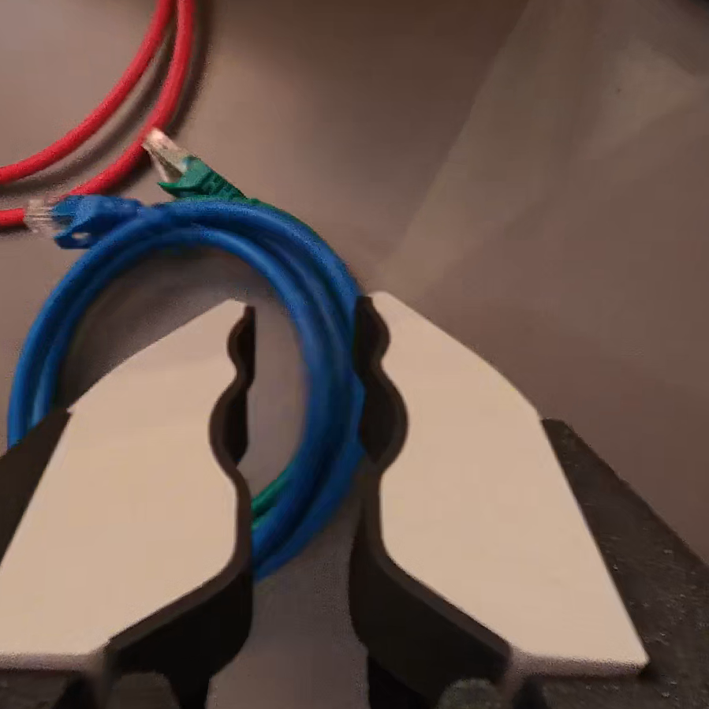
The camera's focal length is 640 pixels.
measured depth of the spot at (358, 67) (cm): 21.7
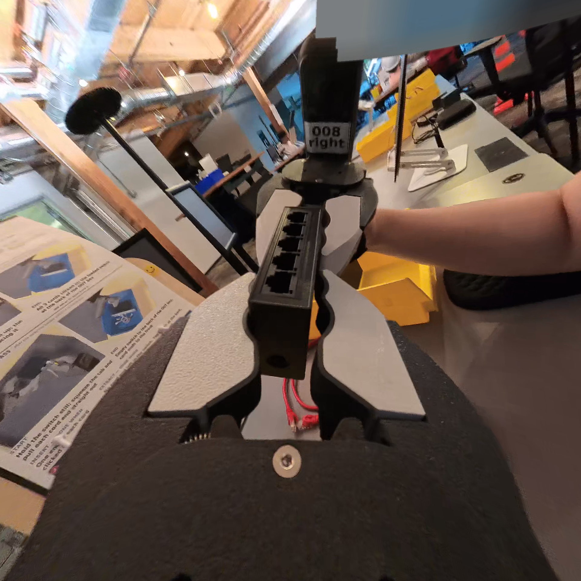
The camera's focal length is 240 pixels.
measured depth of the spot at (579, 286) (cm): 27.8
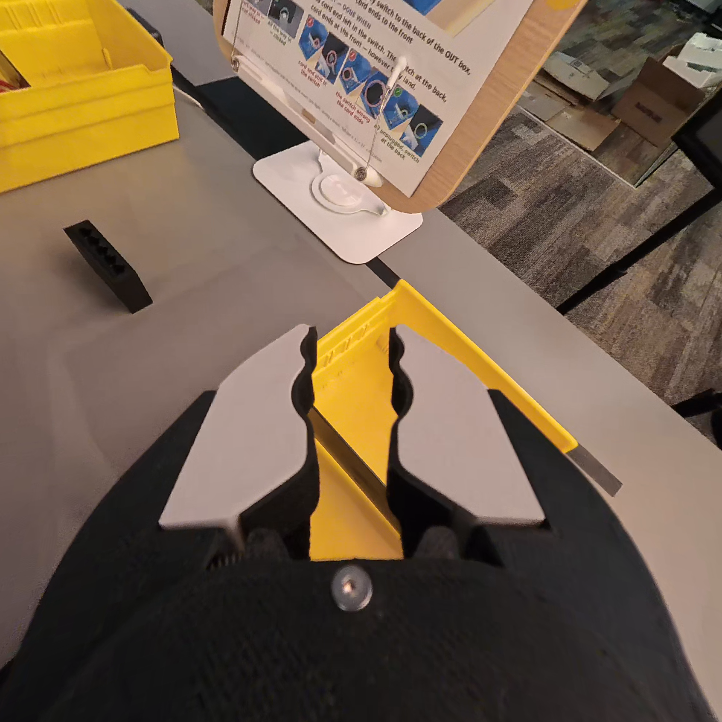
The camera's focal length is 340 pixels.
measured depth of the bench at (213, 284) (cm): 39.6
